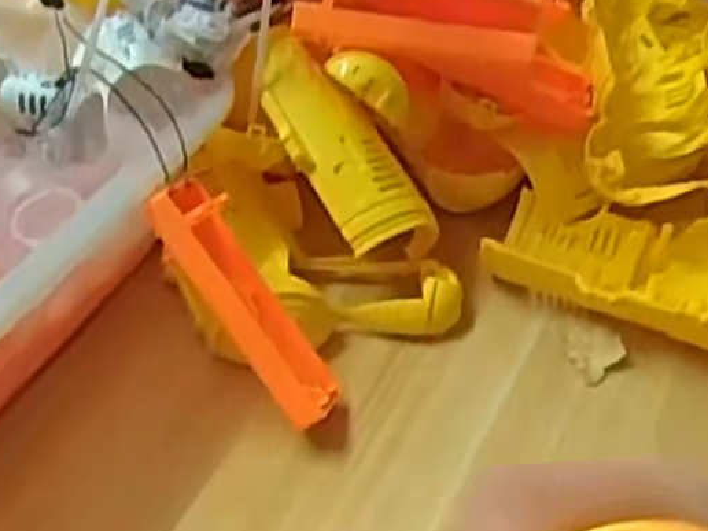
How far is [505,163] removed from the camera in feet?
1.76

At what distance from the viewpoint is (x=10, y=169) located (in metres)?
0.44

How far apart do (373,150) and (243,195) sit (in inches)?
2.50

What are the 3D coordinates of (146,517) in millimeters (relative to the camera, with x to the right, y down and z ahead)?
(-91, 111, 468)

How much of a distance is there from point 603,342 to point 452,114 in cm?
13.4

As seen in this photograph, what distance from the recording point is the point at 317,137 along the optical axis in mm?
486

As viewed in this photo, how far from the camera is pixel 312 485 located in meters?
0.42

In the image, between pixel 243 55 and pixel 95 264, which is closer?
pixel 95 264

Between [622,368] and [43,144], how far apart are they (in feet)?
0.86

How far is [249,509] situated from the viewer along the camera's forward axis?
418 millimetres

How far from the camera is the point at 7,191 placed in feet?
1.41

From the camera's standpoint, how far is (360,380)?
46.7 centimetres

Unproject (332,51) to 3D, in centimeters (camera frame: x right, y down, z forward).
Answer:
(-1.0, -9.8, 49.8)

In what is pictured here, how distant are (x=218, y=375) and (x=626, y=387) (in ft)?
0.57

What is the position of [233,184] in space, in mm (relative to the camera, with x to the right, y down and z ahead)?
(-55, -37, 496)

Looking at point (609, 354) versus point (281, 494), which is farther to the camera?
point (609, 354)

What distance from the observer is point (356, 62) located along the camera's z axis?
478 millimetres

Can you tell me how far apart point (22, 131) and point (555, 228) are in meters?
0.26

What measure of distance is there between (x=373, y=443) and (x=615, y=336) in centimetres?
12.3

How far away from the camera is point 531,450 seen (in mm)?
454

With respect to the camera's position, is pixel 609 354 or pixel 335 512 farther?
pixel 609 354
